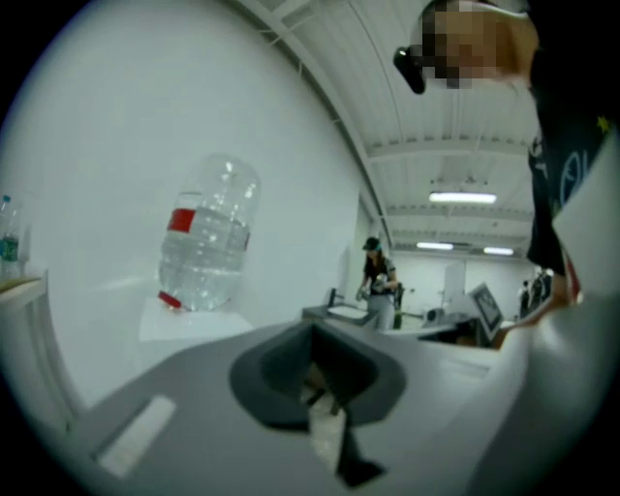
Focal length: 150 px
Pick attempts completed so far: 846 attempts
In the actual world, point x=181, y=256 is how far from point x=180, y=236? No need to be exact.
Estimated: 46mm.

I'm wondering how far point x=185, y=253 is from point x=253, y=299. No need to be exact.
I'd say 539mm.

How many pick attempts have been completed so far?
So far, 846 pick attempts have been completed.

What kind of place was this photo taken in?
It was taken in a large indoor room with white walls and bright ceiling lights.

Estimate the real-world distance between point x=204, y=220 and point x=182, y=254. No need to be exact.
About 97mm apart.

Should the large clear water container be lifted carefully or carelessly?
Carefully

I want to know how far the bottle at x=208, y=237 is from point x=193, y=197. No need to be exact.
roughly 113mm

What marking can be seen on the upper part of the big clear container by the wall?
It has a red label on its side.

